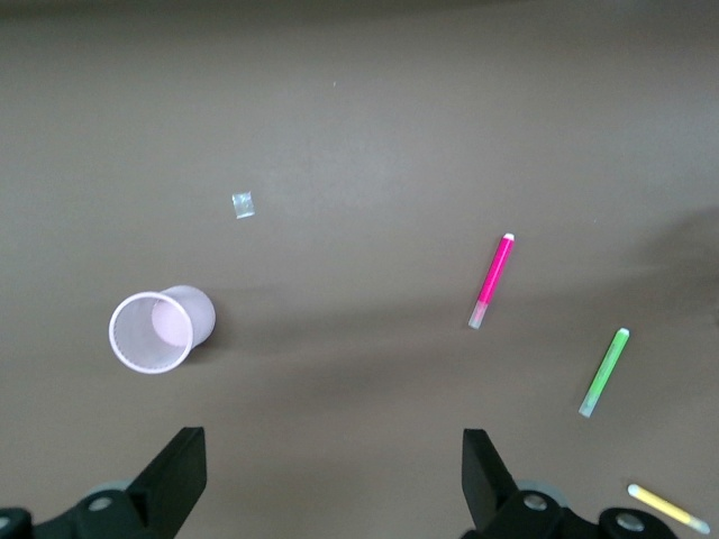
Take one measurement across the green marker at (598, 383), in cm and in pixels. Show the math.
Real size ≈ 13.2 cm
Endpoints: (583, 414), (625, 329)
Size in pixels = √((625 - 583)² + (414 - 329)²) = 95 px
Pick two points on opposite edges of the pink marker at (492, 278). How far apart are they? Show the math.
Real size ≈ 13.1 cm
Endpoints: (473, 327), (510, 234)
Size in pixels = √((510 - 473)² + (327 - 234)²) = 100 px
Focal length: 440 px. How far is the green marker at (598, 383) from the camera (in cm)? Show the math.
Distance from the camera = focal length · real size / size in pixels = 440 · 13.2 / 95 = 61.1 cm
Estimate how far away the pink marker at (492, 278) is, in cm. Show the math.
Distance from the camera = focal length · real size / size in pixels = 440 · 13.1 / 100 = 57.6 cm
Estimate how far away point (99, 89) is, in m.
0.529
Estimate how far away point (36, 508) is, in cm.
57.9
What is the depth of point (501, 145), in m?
0.562
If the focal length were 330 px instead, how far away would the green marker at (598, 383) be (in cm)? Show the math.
Distance from the camera = focal length · real size / size in pixels = 330 · 13.2 / 95 = 45.9 cm
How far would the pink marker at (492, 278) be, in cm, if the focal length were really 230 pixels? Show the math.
Distance from the camera = focal length · real size / size in pixels = 230 · 13.1 / 100 = 30.1 cm
